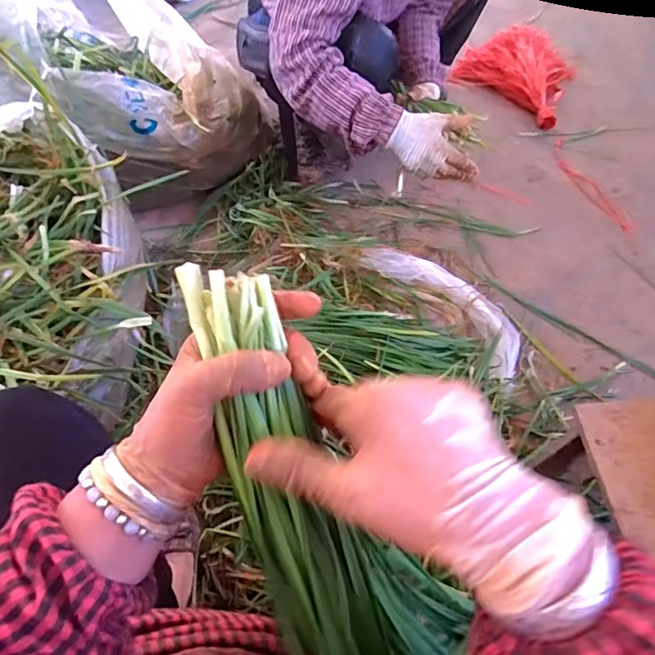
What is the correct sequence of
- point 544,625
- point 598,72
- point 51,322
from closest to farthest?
point 544,625
point 51,322
point 598,72

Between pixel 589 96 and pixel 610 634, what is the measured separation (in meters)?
2.020

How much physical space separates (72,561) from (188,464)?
0.245 ft

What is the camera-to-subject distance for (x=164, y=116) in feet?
3.091

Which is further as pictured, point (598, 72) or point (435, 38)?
point (598, 72)

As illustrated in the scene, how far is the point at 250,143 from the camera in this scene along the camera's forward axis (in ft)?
3.928

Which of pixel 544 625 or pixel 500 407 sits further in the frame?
pixel 500 407

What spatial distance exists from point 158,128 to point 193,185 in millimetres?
201

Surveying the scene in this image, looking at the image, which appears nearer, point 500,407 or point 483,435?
point 483,435

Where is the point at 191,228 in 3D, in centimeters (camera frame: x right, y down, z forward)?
(-33.5, -24.2, 117.9)

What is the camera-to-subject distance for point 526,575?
196 millimetres

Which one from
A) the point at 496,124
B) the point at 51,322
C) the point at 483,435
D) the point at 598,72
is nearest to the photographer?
the point at 483,435

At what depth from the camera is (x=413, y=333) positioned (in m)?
0.921

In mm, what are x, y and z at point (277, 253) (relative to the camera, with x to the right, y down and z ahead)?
(-109, -163, 1053)

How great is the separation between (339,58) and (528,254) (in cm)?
62.6

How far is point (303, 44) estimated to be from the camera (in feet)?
2.702

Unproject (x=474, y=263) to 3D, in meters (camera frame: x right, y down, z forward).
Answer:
(0.360, -0.157, 1.174)

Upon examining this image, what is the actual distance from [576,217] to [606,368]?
46.1 centimetres

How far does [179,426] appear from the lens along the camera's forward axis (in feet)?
0.870

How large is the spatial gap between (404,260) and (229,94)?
0.610m

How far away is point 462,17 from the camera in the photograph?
3.858 ft

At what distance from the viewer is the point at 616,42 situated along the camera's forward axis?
5.427ft

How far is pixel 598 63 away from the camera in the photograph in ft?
5.592
